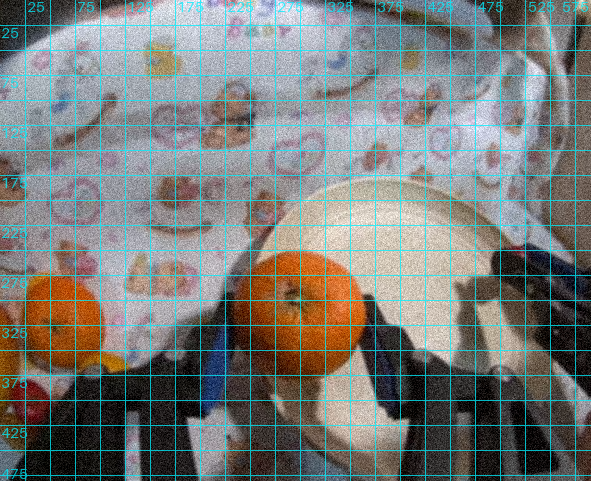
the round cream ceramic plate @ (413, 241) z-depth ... 18.9cm.
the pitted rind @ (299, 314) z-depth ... 8.7cm.
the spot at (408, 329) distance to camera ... 15.0cm.
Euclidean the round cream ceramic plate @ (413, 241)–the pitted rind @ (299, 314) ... 13.2cm.
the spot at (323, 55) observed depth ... 11.6cm.
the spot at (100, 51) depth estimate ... 7.6cm.
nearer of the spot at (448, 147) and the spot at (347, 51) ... The spot at (347, 51).
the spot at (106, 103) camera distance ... 9.3cm.
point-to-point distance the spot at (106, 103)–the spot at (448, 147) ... 23.8cm.
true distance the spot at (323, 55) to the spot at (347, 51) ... 1.4cm.
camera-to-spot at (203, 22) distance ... 8.7cm.
